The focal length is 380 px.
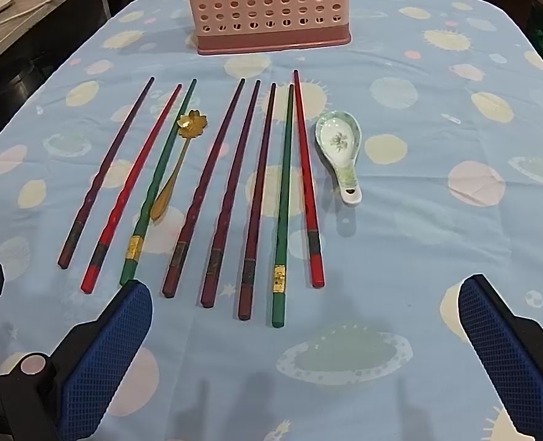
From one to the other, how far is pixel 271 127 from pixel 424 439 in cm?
27.0

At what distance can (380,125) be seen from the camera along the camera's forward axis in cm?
31.3

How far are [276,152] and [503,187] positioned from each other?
0.619ft

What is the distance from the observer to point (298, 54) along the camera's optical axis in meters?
0.393

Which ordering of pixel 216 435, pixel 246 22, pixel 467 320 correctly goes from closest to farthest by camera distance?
pixel 467 320 < pixel 216 435 < pixel 246 22

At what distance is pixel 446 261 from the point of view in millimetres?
231

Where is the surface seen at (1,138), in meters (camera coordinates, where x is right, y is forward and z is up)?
(-0.335, 0.370, 0.088)

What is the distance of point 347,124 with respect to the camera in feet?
1.034

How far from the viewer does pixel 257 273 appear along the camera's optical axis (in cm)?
24.3

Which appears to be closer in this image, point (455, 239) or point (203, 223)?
point (455, 239)

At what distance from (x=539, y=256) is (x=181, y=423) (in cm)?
25.7

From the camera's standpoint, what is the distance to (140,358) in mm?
213

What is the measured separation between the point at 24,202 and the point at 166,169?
0.147 metres

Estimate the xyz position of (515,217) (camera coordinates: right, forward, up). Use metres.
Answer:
(0.181, 0.242, -0.002)

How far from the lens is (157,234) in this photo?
0.269 m

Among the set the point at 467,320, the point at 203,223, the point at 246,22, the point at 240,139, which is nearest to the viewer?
the point at 467,320

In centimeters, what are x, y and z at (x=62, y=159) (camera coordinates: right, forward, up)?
(-20.8, 33.1, 5.4)

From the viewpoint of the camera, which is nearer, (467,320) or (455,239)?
(467,320)

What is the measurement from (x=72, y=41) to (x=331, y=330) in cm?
87.7

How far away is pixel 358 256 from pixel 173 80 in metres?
0.285

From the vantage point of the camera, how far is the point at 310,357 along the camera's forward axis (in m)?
0.207

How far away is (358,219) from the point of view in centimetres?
25.9

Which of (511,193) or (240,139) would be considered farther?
(240,139)
